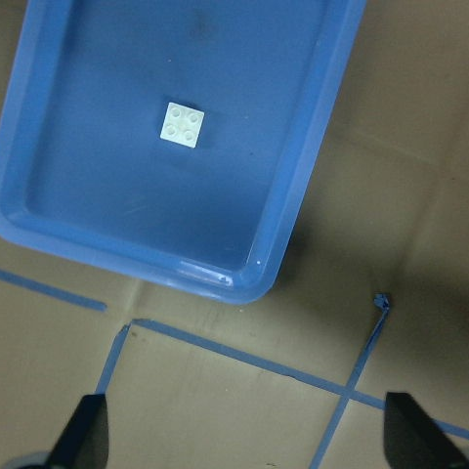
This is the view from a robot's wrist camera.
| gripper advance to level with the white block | 25.4 centimeters |
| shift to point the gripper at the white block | left: 4.0 centimeters, up: 13.0 centimeters |
